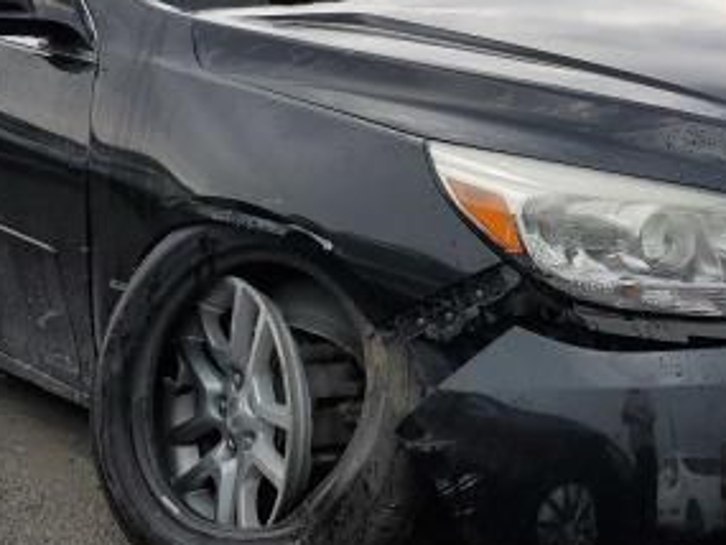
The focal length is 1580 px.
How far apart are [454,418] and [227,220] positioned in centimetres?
62

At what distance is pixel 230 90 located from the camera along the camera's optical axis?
2983mm

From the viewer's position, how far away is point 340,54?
291 centimetres

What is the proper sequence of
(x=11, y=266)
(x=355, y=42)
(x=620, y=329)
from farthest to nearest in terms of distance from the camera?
(x=11, y=266) → (x=355, y=42) → (x=620, y=329)

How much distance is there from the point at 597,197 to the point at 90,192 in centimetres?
118

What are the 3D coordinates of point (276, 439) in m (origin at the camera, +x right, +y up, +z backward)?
(-0.16, -0.30, -2.90)

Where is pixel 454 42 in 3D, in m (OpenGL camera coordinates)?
(0.17, 0.43, -2.97)

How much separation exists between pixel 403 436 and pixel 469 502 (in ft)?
0.52

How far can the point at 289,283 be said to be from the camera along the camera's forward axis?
114 inches

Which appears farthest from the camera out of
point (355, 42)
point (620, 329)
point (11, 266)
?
point (11, 266)

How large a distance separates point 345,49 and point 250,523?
2.93 ft

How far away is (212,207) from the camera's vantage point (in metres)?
2.92

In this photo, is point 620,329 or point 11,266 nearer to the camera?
point 620,329

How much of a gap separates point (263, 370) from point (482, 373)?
0.55m

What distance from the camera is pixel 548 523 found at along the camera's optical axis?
2.47m

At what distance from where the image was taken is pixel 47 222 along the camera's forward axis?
11.2 ft

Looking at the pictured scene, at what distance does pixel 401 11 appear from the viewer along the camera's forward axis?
10.5 feet

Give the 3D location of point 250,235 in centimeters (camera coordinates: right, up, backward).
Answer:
(-20, 7, -284)

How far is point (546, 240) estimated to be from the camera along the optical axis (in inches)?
98.6

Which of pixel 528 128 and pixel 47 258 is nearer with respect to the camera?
pixel 528 128

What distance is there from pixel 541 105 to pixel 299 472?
2.56 feet

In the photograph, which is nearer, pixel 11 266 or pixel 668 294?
pixel 668 294

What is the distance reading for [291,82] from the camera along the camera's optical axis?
2906mm
